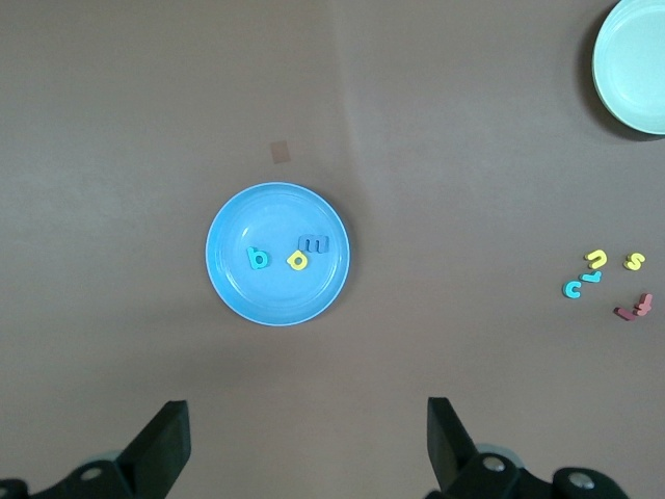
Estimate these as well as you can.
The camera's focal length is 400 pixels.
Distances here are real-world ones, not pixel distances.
point x=541, y=228 distance from point x=195, y=268:
50 cm.
distance from camera to point x=147, y=156:
57 cm.
point x=502, y=159 z-depth:
56 cm.
point x=541, y=228 depth (from camera):
57 cm.
depth of point x=157, y=135:
56 cm.
